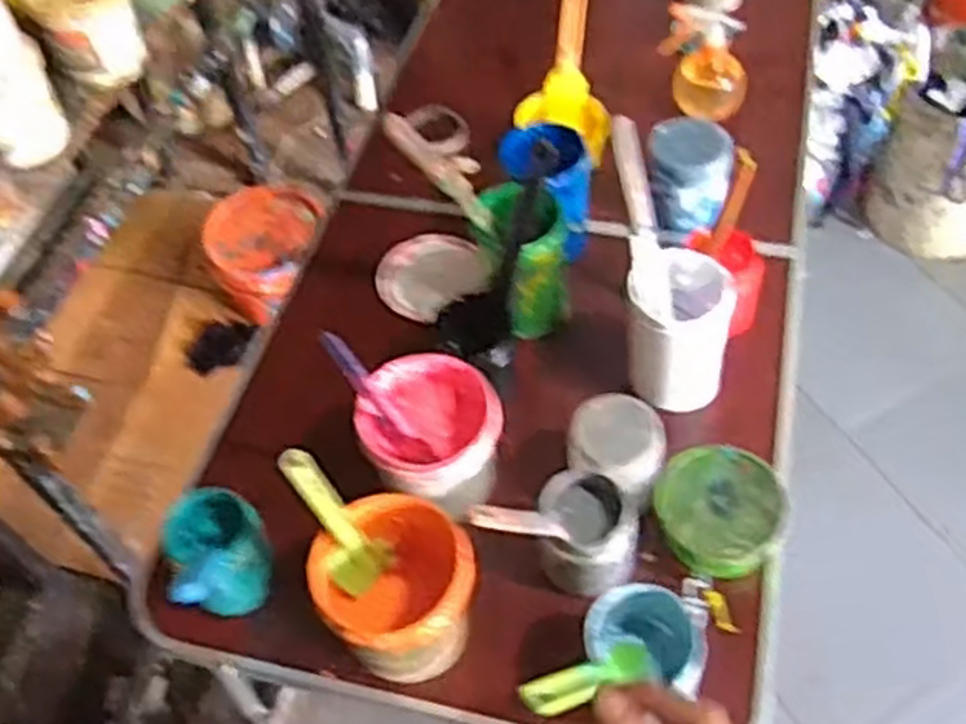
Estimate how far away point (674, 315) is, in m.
0.920
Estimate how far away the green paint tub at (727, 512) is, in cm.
89.4
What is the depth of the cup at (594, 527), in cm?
86.6
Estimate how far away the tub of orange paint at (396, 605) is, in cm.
83.1
